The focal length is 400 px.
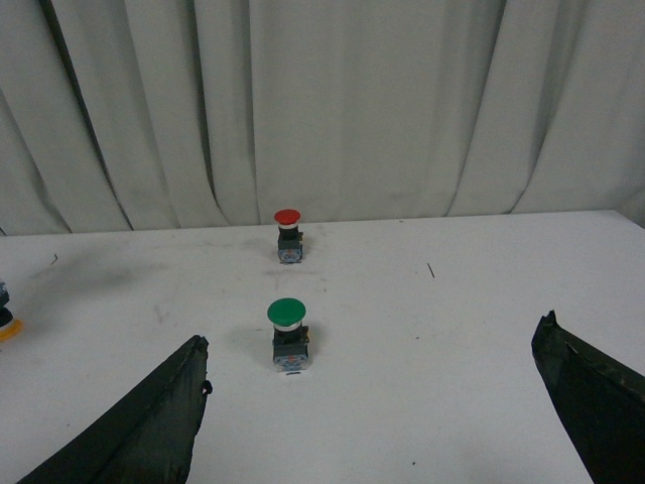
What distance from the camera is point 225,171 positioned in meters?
0.648

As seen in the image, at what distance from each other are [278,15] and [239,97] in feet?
0.400

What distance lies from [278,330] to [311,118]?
0.341m

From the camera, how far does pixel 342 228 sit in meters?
0.702

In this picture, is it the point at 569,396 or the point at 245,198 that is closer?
the point at 569,396

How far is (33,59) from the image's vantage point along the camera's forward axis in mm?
547

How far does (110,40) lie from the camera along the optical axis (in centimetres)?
53.8

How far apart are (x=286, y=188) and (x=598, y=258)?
49.7 cm

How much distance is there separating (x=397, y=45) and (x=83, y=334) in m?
0.560

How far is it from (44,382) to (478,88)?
0.680m

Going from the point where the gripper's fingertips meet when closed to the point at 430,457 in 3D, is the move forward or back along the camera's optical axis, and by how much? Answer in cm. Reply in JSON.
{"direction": "forward", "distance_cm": 24.5}

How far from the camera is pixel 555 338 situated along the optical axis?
0.088 meters

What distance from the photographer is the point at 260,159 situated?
637 millimetres

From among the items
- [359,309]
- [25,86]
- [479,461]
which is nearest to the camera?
[479,461]

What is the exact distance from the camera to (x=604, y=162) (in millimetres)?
671

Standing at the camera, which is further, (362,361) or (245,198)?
(245,198)

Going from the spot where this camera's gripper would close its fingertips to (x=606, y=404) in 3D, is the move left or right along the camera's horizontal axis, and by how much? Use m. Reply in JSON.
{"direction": "right", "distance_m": 0.045}

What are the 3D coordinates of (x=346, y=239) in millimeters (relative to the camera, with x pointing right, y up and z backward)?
(38, 12, -671)

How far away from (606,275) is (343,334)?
394 mm

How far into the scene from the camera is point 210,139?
2.011 ft

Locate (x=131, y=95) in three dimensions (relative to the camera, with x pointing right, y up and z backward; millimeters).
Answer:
(-279, 221, -580)

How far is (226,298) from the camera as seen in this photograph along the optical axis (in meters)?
0.545

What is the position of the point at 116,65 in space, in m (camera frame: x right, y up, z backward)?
(-0.289, 0.254, -0.556)

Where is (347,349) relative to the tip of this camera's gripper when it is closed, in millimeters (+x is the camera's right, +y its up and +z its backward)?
(20, -94, -356)

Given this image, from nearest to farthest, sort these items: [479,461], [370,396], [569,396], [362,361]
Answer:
[569,396]
[479,461]
[370,396]
[362,361]

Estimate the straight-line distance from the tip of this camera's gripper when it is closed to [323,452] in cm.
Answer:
29.9

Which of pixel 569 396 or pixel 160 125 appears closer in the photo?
pixel 569 396
